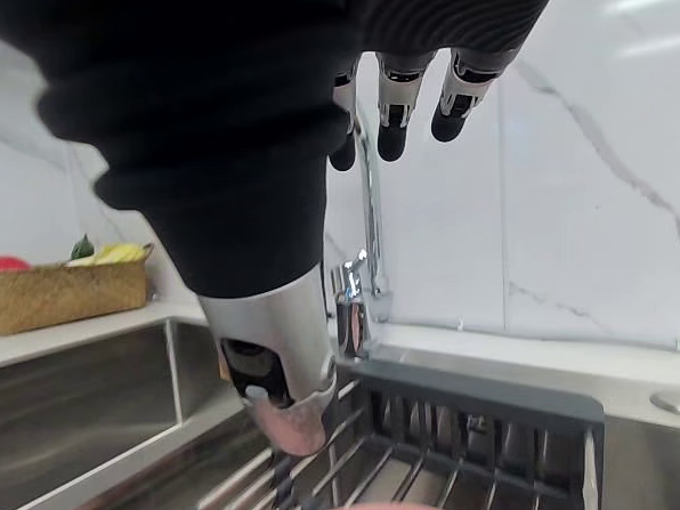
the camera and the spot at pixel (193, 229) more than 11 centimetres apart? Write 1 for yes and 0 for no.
0
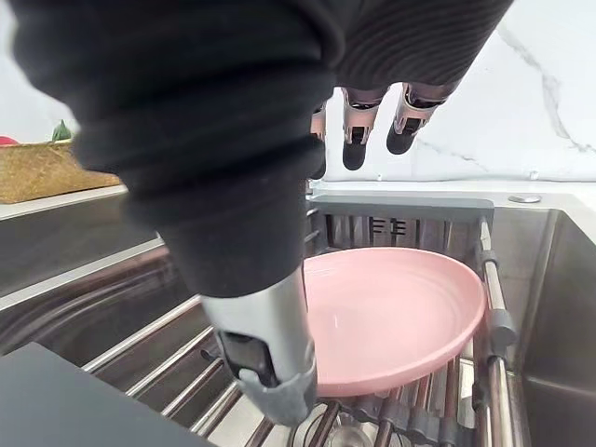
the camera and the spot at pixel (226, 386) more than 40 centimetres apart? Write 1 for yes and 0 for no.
0
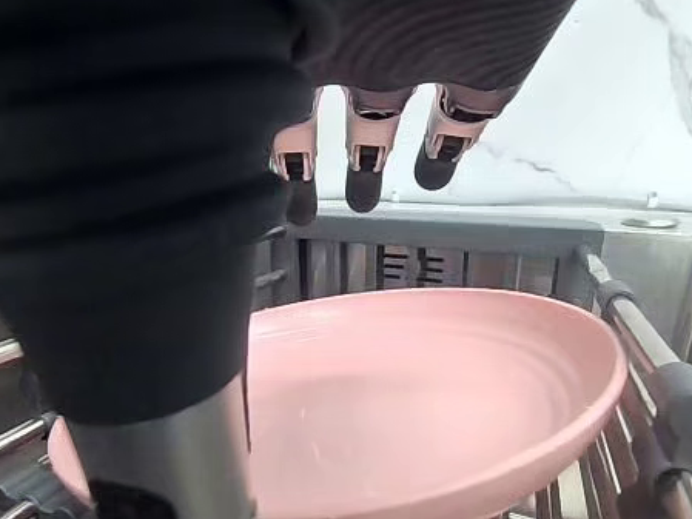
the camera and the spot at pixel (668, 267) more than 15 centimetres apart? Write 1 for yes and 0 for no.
1
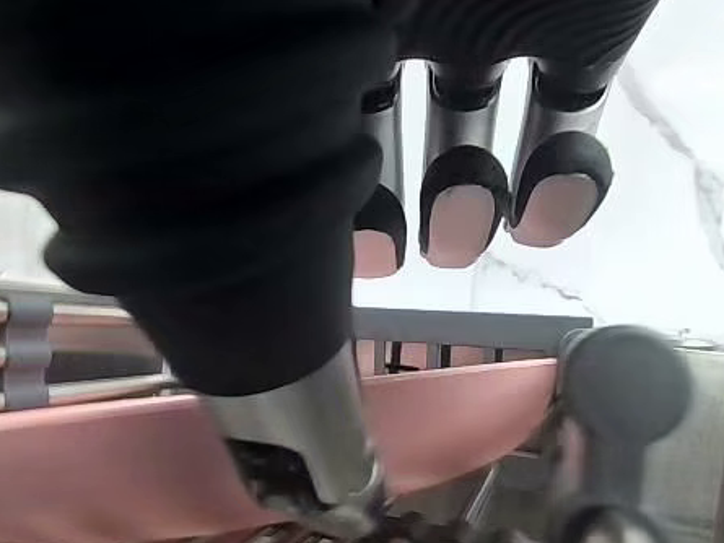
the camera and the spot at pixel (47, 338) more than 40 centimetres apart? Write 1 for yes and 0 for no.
0
